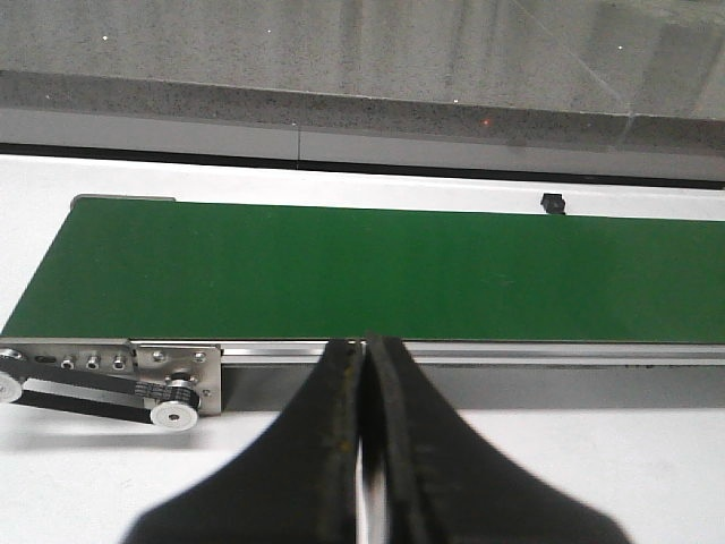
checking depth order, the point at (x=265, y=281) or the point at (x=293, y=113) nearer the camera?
The point at (x=265, y=281)
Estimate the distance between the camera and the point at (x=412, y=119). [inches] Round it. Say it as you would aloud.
Twenty-four inches
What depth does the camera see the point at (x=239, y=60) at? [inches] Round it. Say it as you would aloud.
Twenty-five inches
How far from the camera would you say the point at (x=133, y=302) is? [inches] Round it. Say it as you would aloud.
Fourteen inches
